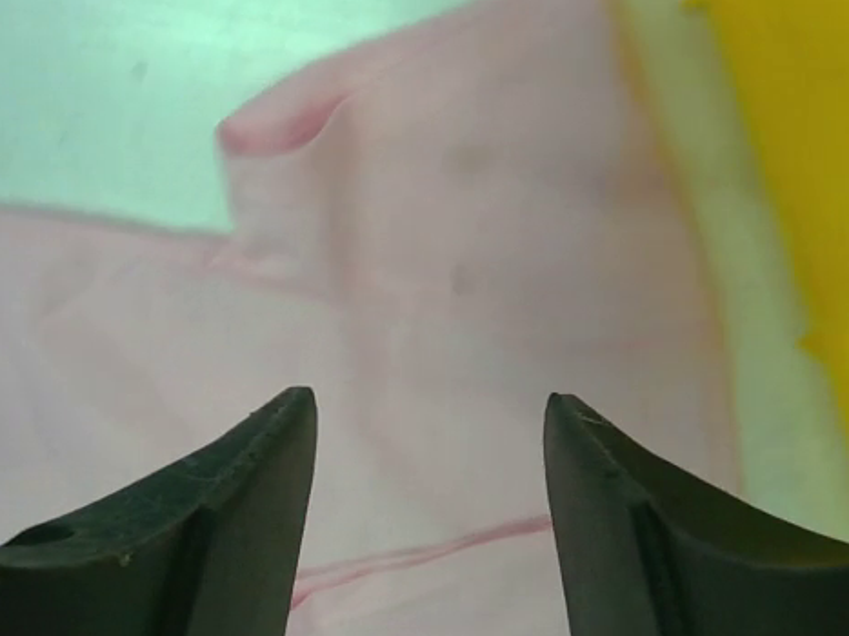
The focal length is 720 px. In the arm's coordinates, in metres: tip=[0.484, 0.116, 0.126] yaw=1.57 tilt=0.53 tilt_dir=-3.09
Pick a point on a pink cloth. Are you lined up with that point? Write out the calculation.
Pink cloth: pixel (459, 246)
Where the gripper would land: (443, 259)
Gap right in the image ≈ 0.006 m
Gap up in the image ≈ 0.005 m
Image right, in the arm's axes = (cos(yaw), sin(yaw)) = (cos(1.57), sin(1.57)) = (0.001, 1.000)
Image up, in the arm's axes = (-sin(yaw), cos(yaw)) = (-1.000, 0.001)
Move = gap right · image right + gap up · image up = 0.006 · (0.001, 1.000) + 0.005 · (-1.000, 0.001) = (-0.005, 0.006) m
New position = tip + move = (0.484, 0.116) + (-0.005, 0.006) = (0.479, 0.122) m
Distance to move = √((-0.005)² + 0.006²) = 0.008 m
Lined up (within 0.02 m)? 0.008 < 0.02, so yes
